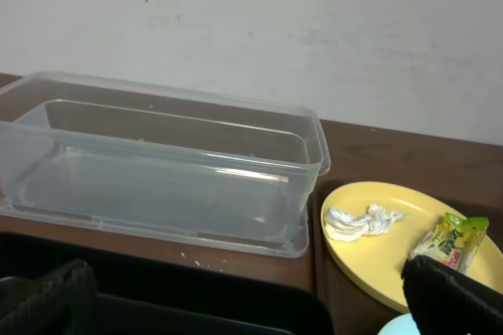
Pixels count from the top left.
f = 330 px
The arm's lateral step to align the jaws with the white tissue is 12.5 centimetres right.
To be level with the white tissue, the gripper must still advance 21.4 centimetres.
